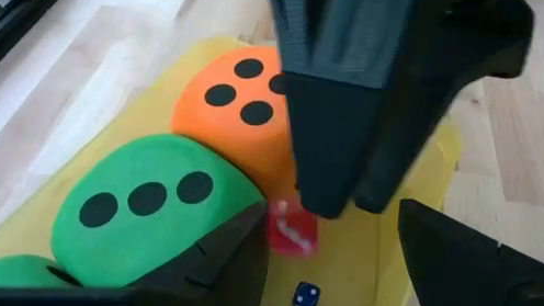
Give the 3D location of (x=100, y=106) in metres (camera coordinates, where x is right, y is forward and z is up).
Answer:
(-0.144, 0.313, 0.039)

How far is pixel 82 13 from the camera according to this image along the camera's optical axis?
392 millimetres

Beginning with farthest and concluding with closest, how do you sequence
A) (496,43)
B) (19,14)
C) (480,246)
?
(19,14), (496,43), (480,246)

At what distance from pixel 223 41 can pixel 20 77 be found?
18.5 cm

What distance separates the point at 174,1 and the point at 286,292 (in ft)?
1.078

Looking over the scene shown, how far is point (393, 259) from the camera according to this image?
218 millimetres

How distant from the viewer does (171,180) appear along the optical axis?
16.9 cm

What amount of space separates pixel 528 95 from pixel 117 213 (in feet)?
1.054

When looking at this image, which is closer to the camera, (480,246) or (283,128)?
(480,246)

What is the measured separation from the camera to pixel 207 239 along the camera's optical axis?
0.079 metres

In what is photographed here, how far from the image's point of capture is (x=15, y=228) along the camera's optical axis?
0.255m

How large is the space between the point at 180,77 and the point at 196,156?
17.3 cm

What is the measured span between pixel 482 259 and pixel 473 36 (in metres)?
0.085

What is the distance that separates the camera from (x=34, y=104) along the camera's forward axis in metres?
0.321

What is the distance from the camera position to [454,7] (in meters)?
0.121

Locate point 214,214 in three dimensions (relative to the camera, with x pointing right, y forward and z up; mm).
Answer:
(-25, 159, -27)

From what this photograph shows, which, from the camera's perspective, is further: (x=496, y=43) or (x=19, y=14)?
(x=19, y=14)

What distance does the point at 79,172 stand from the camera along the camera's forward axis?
276 millimetres

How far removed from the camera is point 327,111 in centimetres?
8.4

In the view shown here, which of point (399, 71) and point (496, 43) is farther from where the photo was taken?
point (496, 43)

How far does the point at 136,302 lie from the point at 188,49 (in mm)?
337

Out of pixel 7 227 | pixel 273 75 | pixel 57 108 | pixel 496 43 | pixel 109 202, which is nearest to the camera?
pixel 496 43

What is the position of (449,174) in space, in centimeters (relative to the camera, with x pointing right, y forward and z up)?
(13.0, 24.9, -1.6)
